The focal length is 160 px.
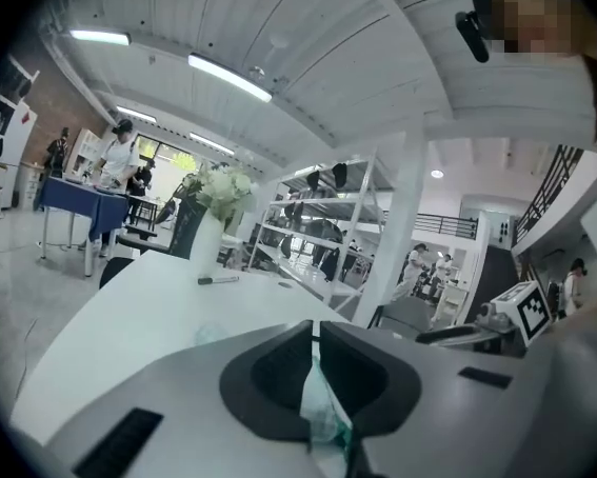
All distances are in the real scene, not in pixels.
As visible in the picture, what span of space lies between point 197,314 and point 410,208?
66.74 inches

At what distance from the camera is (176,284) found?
33.2 centimetres

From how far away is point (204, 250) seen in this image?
0.39 metres

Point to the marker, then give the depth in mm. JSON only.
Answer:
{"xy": [217, 280], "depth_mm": 436}

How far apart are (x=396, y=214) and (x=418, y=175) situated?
1.651ft

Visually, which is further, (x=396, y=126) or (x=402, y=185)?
(x=396, y=126)

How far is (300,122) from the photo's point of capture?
2231 mm

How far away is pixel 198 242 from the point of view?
1.265ft

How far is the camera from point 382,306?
127.1cm

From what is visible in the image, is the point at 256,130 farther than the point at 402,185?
Yes

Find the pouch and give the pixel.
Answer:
(319, 402)

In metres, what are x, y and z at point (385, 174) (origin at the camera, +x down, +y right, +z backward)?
(-0.688, 0.892, -1.446)

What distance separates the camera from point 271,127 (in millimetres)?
2888

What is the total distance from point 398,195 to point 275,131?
9.188 feet

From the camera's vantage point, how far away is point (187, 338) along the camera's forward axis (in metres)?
0.20

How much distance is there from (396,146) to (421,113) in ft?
2.42

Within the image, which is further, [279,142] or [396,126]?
[279,142]

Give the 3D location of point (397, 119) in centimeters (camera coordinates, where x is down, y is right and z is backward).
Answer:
(-165.0, 128.4, -162.2)

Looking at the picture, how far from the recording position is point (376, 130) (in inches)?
76.51
